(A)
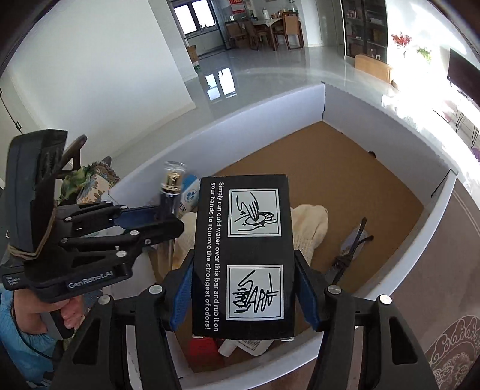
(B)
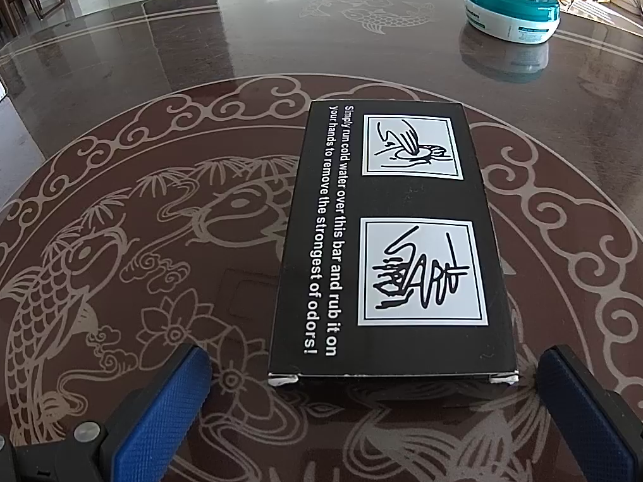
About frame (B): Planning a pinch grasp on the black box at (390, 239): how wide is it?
0.056 m

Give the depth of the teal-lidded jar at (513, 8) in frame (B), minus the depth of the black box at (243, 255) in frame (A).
0.117 m

